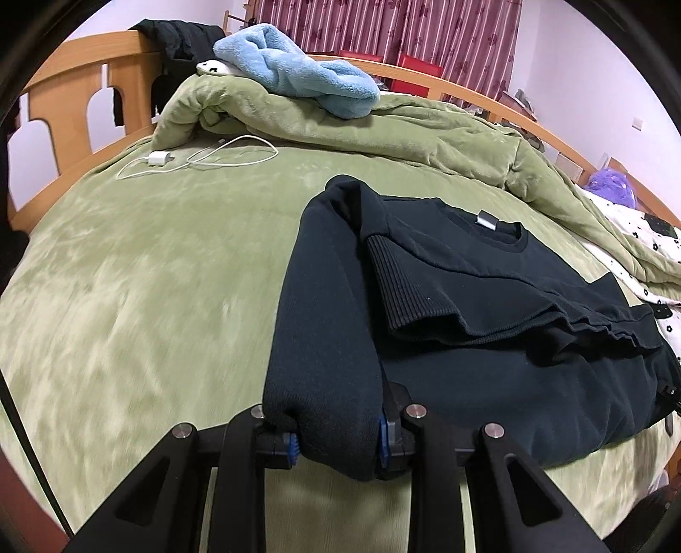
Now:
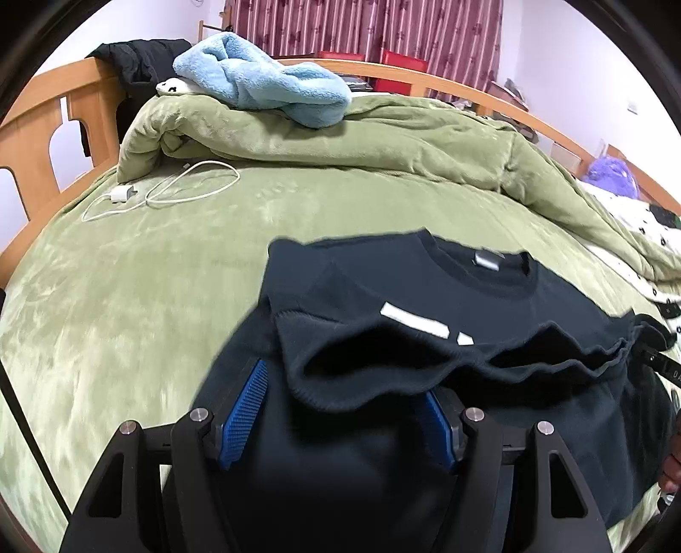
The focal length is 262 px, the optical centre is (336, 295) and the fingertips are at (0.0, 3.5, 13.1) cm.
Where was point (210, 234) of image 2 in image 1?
[260, 191]
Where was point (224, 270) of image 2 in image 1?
[278, 217]
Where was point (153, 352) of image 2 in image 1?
[215, 271]
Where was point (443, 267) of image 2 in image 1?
[451, 219]
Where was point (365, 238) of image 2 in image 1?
[393, 198]
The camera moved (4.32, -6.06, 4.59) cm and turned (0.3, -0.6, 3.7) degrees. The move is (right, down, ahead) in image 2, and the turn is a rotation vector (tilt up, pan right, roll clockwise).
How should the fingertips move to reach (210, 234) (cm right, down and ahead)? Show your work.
Same point in image 1: (260, 191)
Lens distortion: too large to triangulate
Depth ≈ 29.1 cm
Right of the camera ≈ -15.5 cm
Down from the camera ≈ -7.6 cm
Offset = (right, down, depth) - fingertips = (-15.5, -7.6, 29.1) - (0.0, 3.5, 13.1) = (-15.5, -11.1, 16.0) cm
Between the fingers? no
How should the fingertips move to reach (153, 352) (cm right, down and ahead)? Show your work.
Same point in image 1: (215, 271)
Lens distortion: too large to triangulate
Depth ≈ 17.7 cm
Right of the camera ≈ -15.4 cm
Down from the camera ≈ 4.7 cm
Offset = (right, down, depth) - fingertips = (-15.4, 4.7, 17.7) - (0.0, 3.5, 13.1) = (-15.4, 1.2, 4.6) cm
Between the fingers? no
